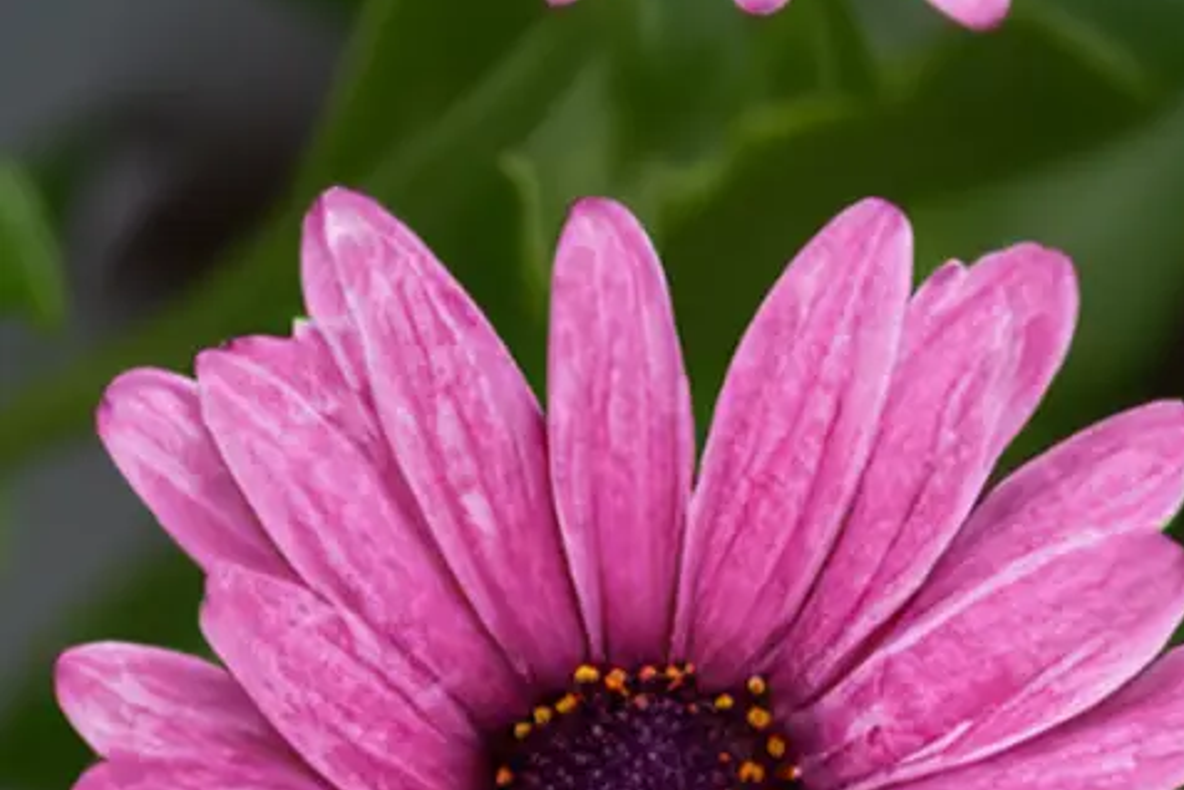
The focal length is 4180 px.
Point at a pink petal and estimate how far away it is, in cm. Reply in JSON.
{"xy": [455, 431], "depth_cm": 18.4}
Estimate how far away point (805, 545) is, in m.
0.190
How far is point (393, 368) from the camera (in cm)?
18.2
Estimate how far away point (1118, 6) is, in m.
0.251
